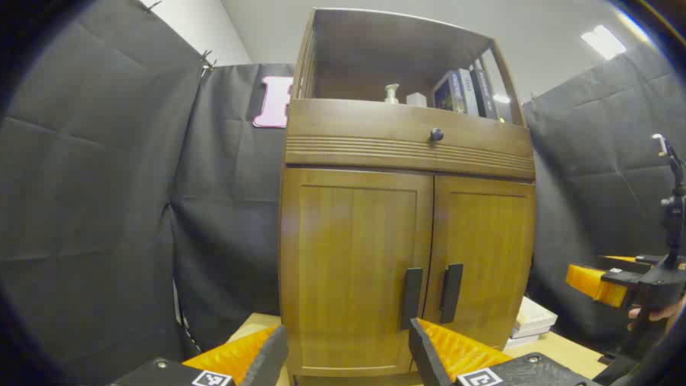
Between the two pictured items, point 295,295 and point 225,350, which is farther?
point 295,295

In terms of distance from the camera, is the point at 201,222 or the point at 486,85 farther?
the point at 201,222

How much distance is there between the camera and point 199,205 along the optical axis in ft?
2.76

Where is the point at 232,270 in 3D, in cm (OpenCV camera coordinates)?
(-42.8, 33.1, 82.2)

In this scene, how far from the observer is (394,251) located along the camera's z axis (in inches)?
14.12

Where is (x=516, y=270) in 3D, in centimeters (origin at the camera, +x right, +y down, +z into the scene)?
(34.6, 16.9, 36.9)

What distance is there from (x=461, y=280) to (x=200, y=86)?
4.180 feet

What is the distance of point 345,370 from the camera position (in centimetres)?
33.8

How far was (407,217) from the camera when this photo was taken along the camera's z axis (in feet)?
1.19

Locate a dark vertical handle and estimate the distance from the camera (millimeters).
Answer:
[411,298], 346 millimeters

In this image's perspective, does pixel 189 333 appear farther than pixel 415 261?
Yes

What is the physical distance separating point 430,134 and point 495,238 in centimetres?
24.1

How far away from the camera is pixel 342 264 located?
35.5 centimetres

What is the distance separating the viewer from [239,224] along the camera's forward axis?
0.84 meters

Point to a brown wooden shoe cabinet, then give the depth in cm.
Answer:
[393,231], 36.1 cm

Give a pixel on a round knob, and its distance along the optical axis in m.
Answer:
(437, 134), 0.372 m

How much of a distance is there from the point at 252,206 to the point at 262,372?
0.83 meters

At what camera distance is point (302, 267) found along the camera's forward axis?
35.2cm

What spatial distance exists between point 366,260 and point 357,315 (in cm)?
11.0

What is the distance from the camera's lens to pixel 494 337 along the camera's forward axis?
1.165 ft
